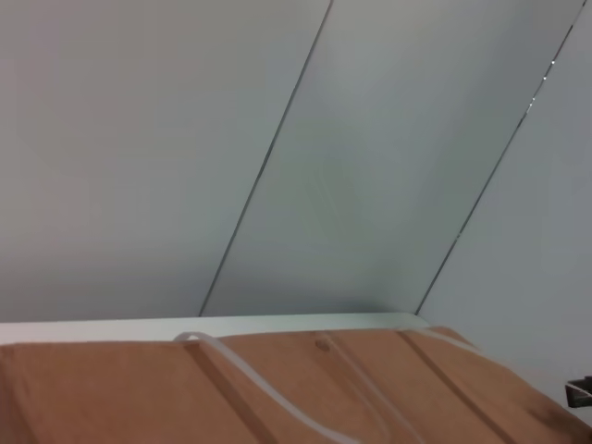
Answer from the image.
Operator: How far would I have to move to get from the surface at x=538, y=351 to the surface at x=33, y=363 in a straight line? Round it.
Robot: That's roughly 77cm.
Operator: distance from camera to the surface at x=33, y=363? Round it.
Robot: 24cm from the camera.
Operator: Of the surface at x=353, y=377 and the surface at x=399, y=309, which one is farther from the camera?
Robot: I think the surface at x=399, y=309.
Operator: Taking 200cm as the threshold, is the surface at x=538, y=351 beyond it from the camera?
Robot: no
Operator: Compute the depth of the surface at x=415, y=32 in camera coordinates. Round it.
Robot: Somewhere near 71cm.
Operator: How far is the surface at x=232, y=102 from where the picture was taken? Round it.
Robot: Roughly 64cm.
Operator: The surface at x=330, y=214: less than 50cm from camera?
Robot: no
